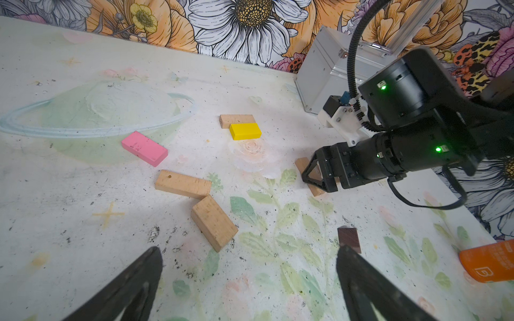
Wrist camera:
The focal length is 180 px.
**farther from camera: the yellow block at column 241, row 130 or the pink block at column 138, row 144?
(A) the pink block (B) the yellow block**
(B)

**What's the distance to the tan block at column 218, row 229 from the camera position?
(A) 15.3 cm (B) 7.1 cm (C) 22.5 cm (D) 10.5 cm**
(C)

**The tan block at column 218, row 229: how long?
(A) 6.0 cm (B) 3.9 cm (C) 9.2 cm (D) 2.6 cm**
(A)

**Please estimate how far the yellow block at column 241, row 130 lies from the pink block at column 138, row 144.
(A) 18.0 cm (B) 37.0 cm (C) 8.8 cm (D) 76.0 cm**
(A)

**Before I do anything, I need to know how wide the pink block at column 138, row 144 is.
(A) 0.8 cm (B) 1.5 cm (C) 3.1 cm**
(C)

